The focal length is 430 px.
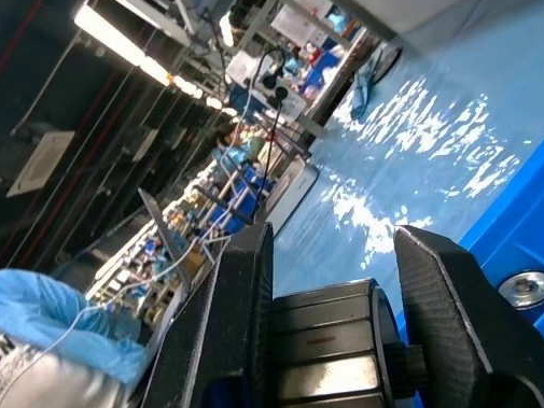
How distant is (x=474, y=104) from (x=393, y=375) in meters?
0.49

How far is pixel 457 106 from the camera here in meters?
0.53

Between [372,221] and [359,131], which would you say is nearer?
[372,221]

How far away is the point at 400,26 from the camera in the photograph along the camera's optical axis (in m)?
0.98

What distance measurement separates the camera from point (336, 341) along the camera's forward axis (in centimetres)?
7.7

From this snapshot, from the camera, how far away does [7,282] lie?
0.99m

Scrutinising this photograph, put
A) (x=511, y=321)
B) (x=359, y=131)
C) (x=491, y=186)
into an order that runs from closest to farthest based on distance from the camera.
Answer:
(x=511, y=321) < (x=491, y=186) < (x=359, y=131)

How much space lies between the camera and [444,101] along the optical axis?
57.4 cm

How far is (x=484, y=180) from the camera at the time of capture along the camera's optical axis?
385mm

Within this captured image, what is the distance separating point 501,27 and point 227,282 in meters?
0.61

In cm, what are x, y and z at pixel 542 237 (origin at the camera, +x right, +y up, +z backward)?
(14.5, -1.8, -22.4)

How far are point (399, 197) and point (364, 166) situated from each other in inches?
7.63

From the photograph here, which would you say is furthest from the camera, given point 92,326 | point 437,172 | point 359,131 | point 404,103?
point 92,326

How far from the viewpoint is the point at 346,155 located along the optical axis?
2.805 ft

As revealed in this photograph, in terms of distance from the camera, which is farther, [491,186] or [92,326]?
[92,326]

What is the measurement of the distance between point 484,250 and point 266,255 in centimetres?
17.8

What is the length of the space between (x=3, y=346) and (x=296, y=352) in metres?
1.09

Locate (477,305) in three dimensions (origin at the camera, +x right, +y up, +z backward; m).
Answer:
(0.033, -0.016, -0.067)

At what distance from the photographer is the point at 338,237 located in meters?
0.62

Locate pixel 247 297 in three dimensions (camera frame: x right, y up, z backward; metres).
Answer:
(-0.004, -0.016, -0.072)

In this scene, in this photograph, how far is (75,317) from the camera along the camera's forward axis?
1042 millimetres

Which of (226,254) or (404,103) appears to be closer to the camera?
(226,254)

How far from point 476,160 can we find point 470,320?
15.62 inches
